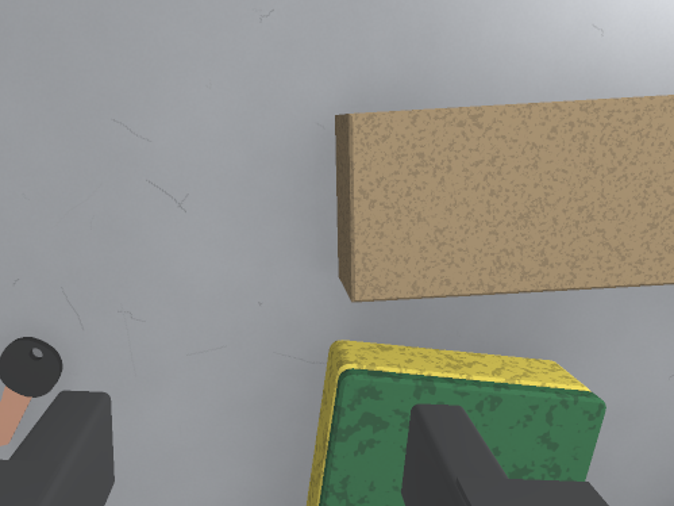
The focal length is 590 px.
[request] How much should the end effector move right or left, up or down, and forward or back to get to the sponge seen at (368, 459)? Reply in plain English.
[reply] That's 2.9cm right, 2.4cm down and 3.1cm forward.
[request] quick check: the box seen at (517, 198) left or right of the tool tip
Reply in plain English.
[reply] Looks like right.
[request] For the next grasp on the key, shift left or shift right? Reply in plain English.
[reply] For the key, it's left.
[request] In this image, is the point at (150, 125) less than 7.4cm from the tips of the fingers? Reply YES or NO.
[reply] NO
